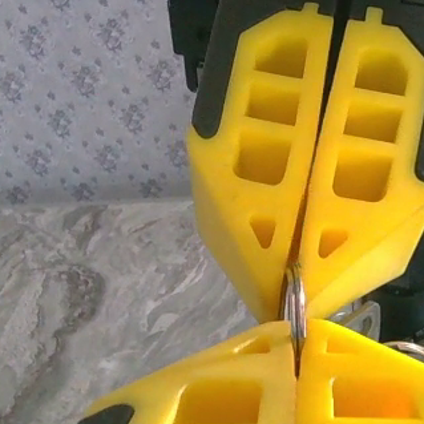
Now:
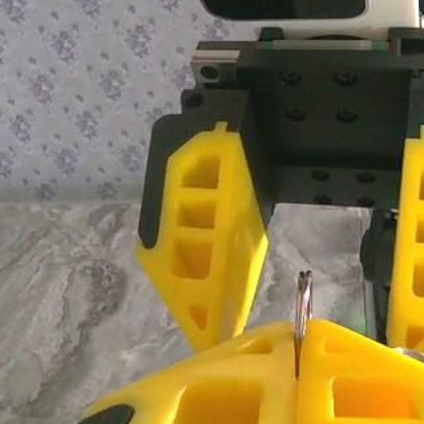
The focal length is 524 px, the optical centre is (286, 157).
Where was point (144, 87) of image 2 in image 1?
[118, 83]
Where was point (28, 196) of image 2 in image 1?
[0, 199]
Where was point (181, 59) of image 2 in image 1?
[156, 53]
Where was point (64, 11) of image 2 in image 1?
[32, 5]
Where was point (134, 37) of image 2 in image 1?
[107, 32]
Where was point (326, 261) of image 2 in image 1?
hidden
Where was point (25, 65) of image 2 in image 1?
out of view
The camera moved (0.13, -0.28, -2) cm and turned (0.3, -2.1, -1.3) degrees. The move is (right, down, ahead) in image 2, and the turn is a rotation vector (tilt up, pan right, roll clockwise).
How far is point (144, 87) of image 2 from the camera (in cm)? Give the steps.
Same point in image 1: (118, 83)
Lens distortion: small
Without the rotation = (118, 83) rotated by (-0.3, 2.1, 1.3) degrees = (141, 83)
Parallax in y = 83 - 87 = -4 px, too small to triangulate
Depth by eye ≈ 79.2 cm
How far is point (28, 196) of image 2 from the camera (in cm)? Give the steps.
Same point in image 1: (0, 199)
Lens distortion: small
Without the rotation = (0, 199) rotated by (-0.3, 2.1, 1.3) degrees = (23, 195)
Parallax in x = 23 - 28 = -5 px, too small to triangulate
Depth by eye ≈ 91.3 cm
